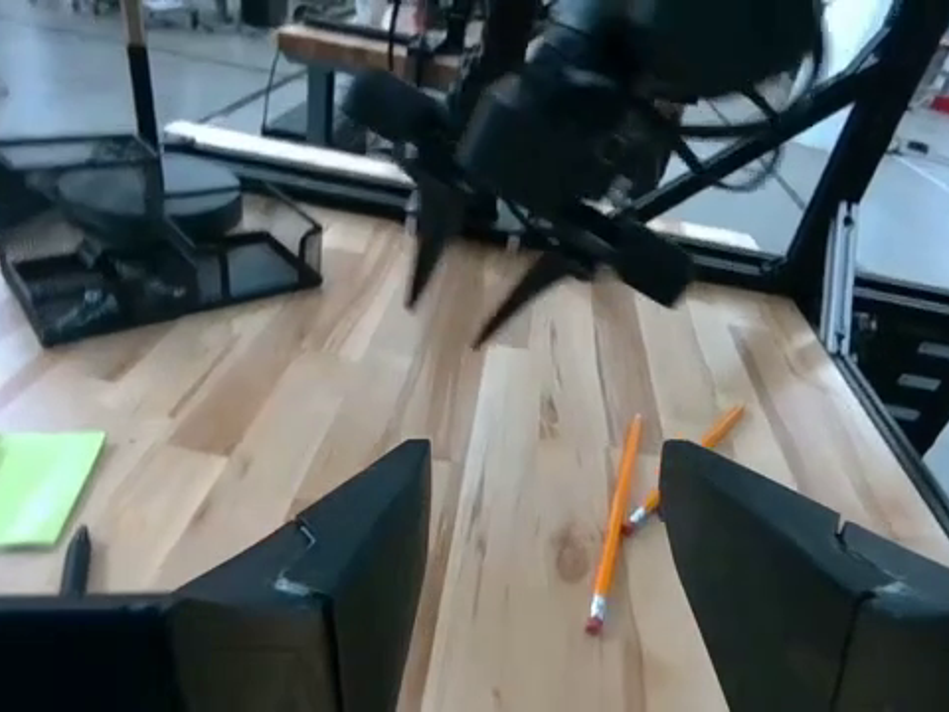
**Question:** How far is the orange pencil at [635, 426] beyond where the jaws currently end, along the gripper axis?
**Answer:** 0.314 m

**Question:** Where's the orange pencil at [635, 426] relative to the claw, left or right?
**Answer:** right

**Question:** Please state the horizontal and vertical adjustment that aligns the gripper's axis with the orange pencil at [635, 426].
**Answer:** right: 0.084 m / down: 0.143 m

